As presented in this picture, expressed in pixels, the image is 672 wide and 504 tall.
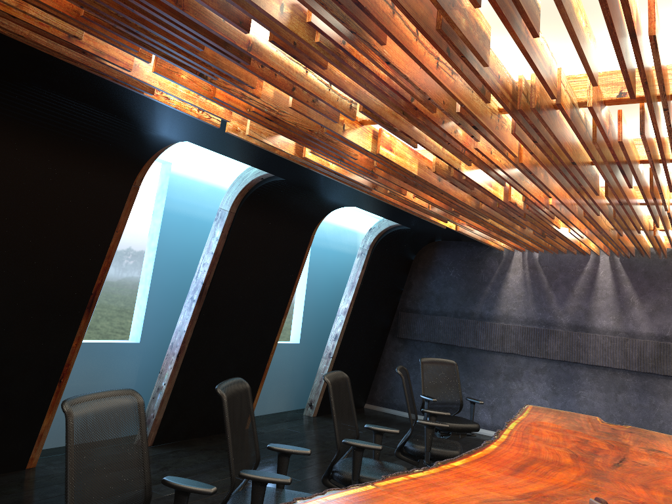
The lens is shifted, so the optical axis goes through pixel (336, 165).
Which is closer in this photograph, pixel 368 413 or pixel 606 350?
pixel 606 350

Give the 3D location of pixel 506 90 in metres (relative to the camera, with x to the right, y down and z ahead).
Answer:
(0.94, -0.41, 3.16)

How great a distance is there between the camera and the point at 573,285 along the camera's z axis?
29.6ft

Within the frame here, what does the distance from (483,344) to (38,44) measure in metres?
8.42

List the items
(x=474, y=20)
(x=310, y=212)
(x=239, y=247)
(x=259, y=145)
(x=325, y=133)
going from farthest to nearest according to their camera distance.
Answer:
(x=310, y=212), (x=239, y=247), (x=259, y=145), (x=325, y=133), (x=474, y=20)

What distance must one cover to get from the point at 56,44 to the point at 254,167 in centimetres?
356

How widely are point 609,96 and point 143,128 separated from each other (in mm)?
3606

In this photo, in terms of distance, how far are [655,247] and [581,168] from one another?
4.17 meters

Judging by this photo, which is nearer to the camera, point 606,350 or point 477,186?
point 477,186

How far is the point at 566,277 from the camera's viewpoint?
912 cm

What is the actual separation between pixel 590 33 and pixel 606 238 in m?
5.29

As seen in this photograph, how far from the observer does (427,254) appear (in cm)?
1046

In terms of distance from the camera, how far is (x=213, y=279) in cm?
657

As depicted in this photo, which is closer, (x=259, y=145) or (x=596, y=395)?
(x=259, y=145)

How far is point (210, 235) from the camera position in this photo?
21.7ft

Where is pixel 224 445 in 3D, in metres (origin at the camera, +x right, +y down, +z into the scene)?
(-1.31, 3.28, 6.74)

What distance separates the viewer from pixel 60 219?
16.2 feet

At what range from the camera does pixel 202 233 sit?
7.82 metres

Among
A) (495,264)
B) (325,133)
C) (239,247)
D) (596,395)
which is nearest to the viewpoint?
(325,133)

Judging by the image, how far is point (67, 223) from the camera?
500cm

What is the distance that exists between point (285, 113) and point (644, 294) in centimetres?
711

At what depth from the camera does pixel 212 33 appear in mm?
2718

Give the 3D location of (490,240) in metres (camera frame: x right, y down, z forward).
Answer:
(2.30, 1.11, 8.57)
